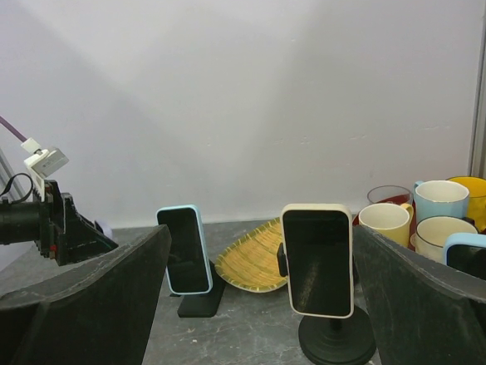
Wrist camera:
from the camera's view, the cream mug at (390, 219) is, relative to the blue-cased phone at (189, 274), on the right.
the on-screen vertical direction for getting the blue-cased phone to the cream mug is up
